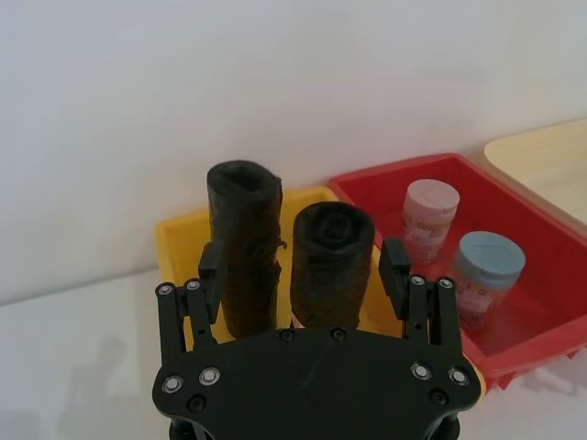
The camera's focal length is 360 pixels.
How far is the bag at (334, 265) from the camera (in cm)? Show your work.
Actual size: about 4.4 cm
Edge pixels: (292, 263), (372, 267)
Size in pixels = sqrt((372 - 292)^2 + (267 - 263)^2) = 80 px
Depth = focal length * actual size / size in pixels = 360 * 4.4 / 80 = 19.8 cm
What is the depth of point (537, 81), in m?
0.46
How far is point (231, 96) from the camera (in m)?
0.31
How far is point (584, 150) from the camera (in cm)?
56.9
